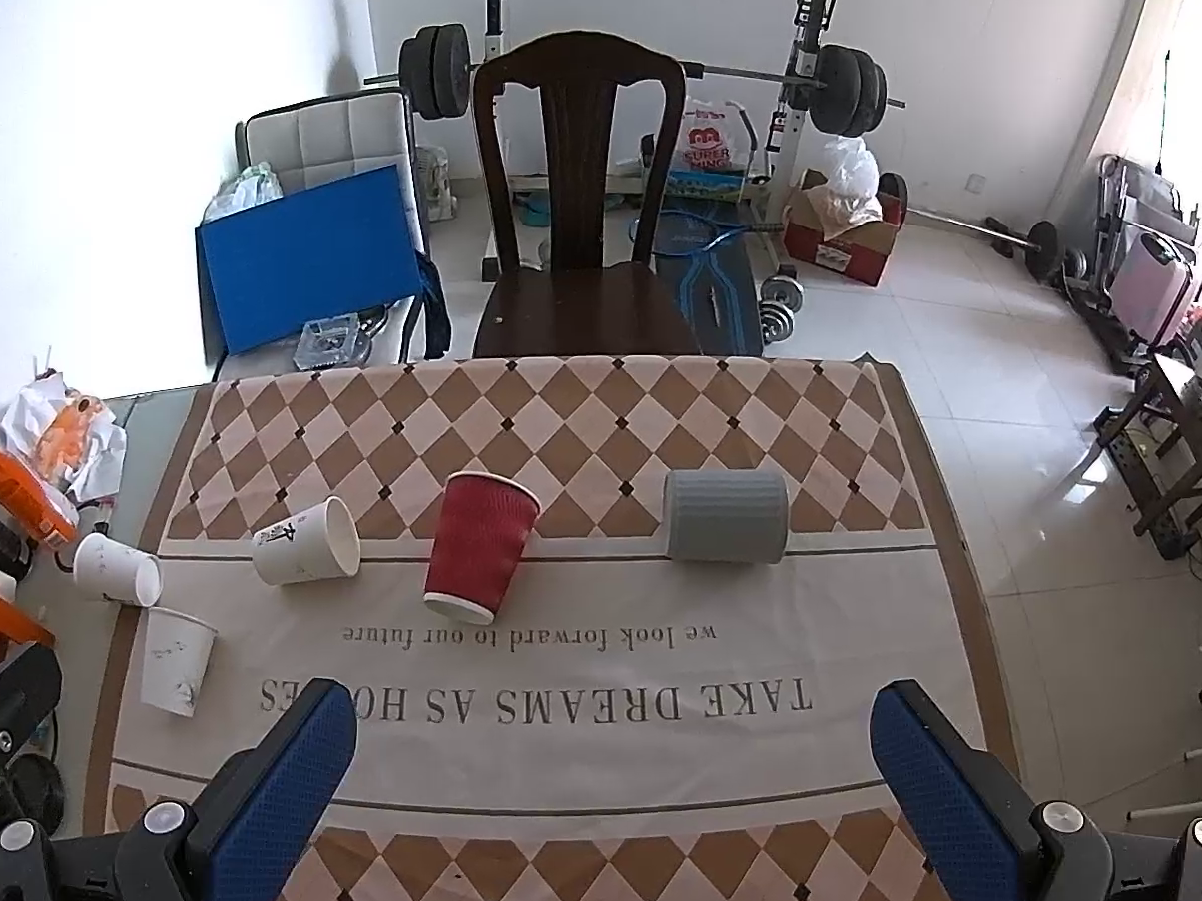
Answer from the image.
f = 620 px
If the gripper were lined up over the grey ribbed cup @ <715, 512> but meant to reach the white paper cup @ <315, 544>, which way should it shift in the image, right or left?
Left
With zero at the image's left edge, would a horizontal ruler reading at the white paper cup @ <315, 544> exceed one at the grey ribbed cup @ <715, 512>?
No
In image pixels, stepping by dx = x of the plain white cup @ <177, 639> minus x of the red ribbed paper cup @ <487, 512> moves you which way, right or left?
Left
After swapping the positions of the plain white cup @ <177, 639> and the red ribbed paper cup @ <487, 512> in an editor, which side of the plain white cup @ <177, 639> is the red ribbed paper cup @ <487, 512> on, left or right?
Left
